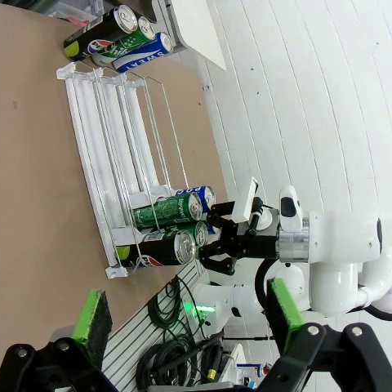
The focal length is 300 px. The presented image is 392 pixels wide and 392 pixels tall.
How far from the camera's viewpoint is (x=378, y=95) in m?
1.644

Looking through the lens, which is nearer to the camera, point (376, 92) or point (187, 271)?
point (187, 271)

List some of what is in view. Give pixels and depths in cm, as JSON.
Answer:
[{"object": "rack", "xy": [111, 156], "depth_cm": 54.2}]

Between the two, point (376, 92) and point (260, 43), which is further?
point (260, 43)

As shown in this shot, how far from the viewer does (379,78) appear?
1.618 m

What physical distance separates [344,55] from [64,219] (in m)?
1.989

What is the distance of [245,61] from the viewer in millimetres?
1915

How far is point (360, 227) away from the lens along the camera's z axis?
42.2 cm

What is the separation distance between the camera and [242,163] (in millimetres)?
2070

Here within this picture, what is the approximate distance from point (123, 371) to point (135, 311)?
10.57 inches

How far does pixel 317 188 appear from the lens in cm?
189.8

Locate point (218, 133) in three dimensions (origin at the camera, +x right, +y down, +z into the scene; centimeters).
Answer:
(16.2, -45.0, 210.2)

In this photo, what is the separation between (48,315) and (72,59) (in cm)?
44.0

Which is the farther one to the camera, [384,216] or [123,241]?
[384,216]

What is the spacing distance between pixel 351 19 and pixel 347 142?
2.910ft

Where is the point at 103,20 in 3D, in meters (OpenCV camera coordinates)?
(-0.153, -0.291, 0.416)

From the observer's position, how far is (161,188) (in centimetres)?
63.6

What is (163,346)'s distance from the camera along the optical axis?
2.628 feet
